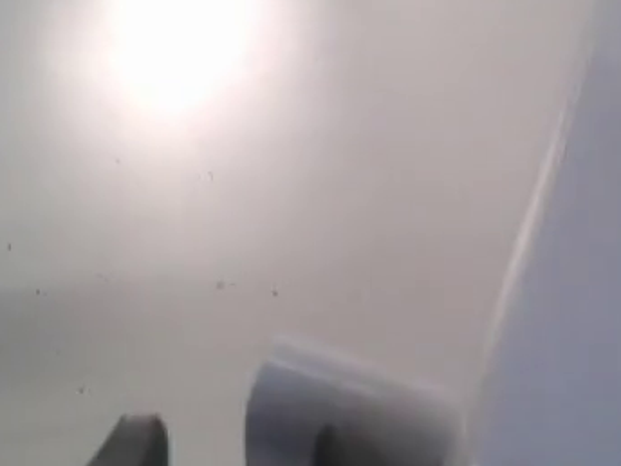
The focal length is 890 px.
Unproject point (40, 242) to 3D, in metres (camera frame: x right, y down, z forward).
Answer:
(-0.159, 0.006, 0.516)

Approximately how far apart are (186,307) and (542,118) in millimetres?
288

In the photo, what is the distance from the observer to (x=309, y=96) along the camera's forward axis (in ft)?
2.096

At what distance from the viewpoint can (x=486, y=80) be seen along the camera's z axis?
65.4 cm

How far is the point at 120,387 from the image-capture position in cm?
43.5

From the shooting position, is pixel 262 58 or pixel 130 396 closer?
pixel 130 396

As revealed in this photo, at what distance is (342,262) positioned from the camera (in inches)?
19.93

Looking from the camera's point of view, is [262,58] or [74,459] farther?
[262,58]

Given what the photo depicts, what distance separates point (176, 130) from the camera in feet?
1.985

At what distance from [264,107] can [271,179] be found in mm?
85

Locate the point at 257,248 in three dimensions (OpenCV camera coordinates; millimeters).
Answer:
(-31, 9, 515)

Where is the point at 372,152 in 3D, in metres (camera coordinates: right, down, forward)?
(0.040, -0.053, 0.588)

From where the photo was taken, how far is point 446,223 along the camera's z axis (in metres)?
0.532

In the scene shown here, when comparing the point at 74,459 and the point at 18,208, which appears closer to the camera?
the point at 74,459

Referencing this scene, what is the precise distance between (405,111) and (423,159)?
0.058 metres

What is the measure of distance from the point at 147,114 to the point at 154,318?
7.90 inches

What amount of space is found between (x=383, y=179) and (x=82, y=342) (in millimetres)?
216

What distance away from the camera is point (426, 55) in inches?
26.89

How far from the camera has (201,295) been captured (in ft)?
1.592

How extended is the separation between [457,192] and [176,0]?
13.07 inches

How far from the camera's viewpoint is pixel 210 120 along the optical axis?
61.5 centimetres
